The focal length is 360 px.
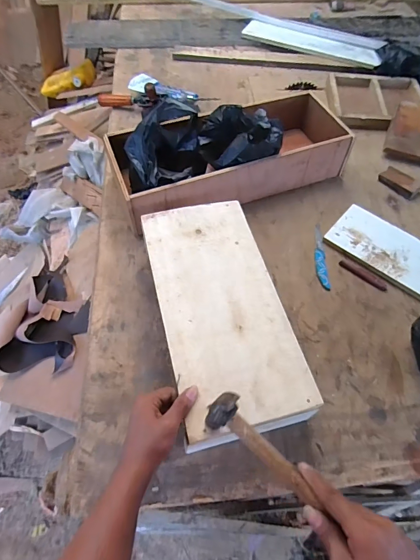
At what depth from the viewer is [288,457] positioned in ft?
1.882

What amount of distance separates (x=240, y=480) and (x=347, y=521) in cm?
22.6

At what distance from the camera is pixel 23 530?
1.252 meters

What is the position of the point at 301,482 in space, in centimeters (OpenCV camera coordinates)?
(10.3, 22.8, 40.0)

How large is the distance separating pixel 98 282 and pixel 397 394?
60.3 cm

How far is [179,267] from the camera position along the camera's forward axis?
0.631m

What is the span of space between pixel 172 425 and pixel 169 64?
118.1 centimetres

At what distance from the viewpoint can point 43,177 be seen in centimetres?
147.4

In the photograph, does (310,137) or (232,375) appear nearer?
(232,375)

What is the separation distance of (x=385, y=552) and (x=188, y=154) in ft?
2.443

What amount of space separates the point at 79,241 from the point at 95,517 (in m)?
0.990

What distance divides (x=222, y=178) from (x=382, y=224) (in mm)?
381

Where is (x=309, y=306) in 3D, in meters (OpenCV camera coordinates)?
(0.203, 0.053, 0.725)

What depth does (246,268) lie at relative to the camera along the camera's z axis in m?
0.635

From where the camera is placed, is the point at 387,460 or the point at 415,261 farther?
the point at 415,261

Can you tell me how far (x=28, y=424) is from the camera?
0.950 meters

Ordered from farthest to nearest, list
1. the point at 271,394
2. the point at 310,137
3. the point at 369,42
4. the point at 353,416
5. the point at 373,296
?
the point at 369,42 > the point at 310,137 > the point at 373,296 > the point at 353,416 > the point at 271,394

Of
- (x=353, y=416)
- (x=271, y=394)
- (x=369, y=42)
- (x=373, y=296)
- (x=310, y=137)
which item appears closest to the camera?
(x=271, y=394)

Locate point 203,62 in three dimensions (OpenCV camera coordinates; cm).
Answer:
(-2.1, -73.7, 120.9)

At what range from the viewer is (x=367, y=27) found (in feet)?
4.472

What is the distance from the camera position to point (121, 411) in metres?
0.593

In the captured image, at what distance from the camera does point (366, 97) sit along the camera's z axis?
1079mm

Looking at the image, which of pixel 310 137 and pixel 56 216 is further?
pixel 56 216
